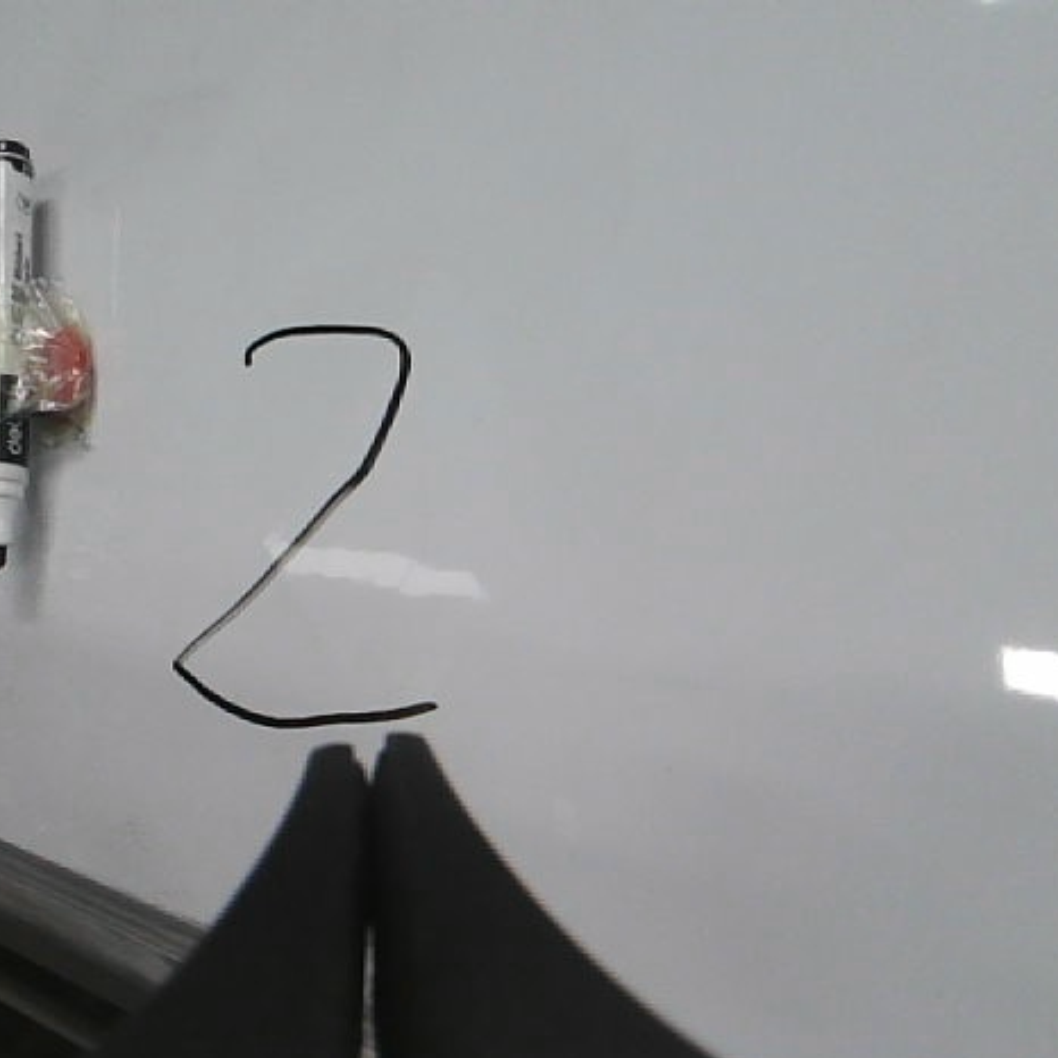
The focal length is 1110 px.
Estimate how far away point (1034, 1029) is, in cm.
19.9
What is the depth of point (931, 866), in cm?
21.0
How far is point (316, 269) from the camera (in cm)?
31.0
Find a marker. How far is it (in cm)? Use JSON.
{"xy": [3, 441], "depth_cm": 34.1}
